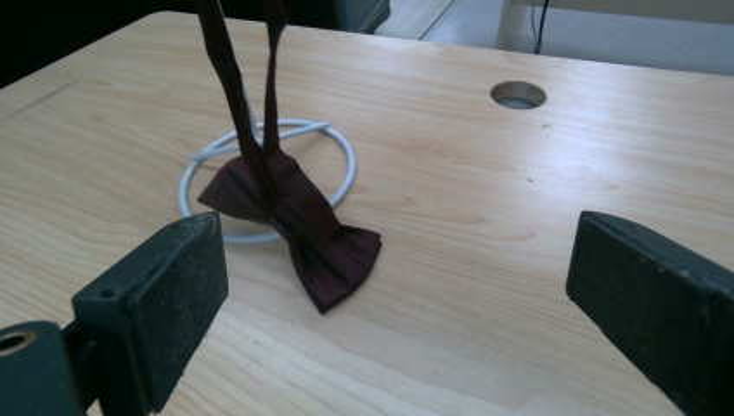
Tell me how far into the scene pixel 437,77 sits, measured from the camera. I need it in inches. around 14.7 in
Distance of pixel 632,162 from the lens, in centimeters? around 27.5 cm
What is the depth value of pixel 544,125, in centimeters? around 31.2 cm
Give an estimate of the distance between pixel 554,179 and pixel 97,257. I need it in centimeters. around 32.1 cm
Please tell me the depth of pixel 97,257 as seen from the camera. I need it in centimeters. around 25.0 cm
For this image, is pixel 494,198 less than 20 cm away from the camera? no
